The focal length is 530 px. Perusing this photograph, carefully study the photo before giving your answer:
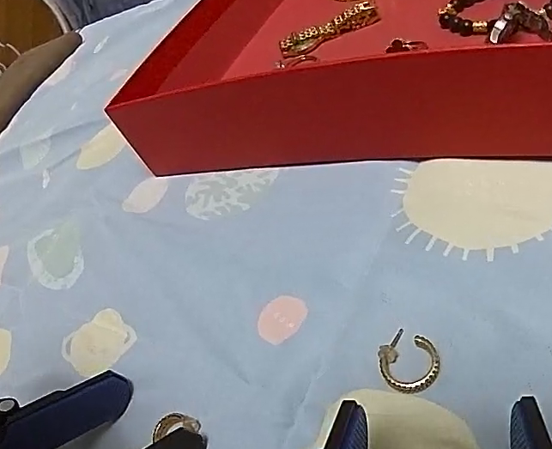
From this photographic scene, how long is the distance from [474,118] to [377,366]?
3.60 inches

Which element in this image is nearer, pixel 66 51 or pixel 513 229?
pixel 513 229

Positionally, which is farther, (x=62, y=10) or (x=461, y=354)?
(x=62, y=10)

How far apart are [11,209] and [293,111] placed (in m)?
0.258

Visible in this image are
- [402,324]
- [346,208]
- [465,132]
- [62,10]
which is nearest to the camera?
[402,324]

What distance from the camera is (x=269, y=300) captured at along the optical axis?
190mm

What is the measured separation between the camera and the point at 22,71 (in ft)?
1.866

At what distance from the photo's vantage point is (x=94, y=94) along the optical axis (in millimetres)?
418

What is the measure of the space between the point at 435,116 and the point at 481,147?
0.070 ft

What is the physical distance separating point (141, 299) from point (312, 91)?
11.1 cm

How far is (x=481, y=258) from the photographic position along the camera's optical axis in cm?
16.1

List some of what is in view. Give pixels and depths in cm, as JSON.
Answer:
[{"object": "red tray", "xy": [385, 122], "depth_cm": 19.3}, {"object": "dark flat slab", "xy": [8, 105], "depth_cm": 52.2}]

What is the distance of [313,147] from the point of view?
0.720 ft

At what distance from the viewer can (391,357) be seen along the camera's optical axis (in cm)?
15.3

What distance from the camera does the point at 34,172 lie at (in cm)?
37.9

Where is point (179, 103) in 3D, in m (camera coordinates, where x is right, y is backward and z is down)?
(-0.044, -0.227, -0.053)

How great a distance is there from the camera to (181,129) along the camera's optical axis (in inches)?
9.52

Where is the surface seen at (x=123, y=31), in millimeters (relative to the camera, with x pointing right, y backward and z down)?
(-166, -502, -193)
